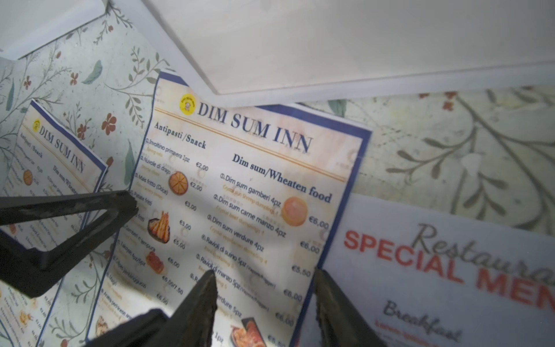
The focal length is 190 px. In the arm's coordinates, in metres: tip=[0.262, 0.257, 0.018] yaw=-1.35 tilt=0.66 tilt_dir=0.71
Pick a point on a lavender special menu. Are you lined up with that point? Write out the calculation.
Lavender special menu: at (450, 270)
Spot straight below the gripper: (276, 273)
Error right in the picture ≈ 0.075 m
Error up in the picture ≈ 0.012 m
Picture right, in the arm's axes = (cos(yaw), sin(yaw)) = (cos(-1.35), sin(-1.35)) = (0.219, -0.976)
Picture up, in the arm's axes = (-sin(yaw), cos(yaw)) = (0.976, 0.219)
Move = error right * picture right + error up * picture up = 0.075 * (0.219, -0.976) + 0.012 * (0.976, 0.219) = (0.028, -0.071) m
New position = tip + move = (0.262, 0.257) + (0.028, -0.071) = (0.290, 0.186) m
Distance to move = sqrt(0.028^2 + (-0.071)^2) = 0.076 m
Lined up (within 0.02 m)? 0.076 >= 0.02, so no
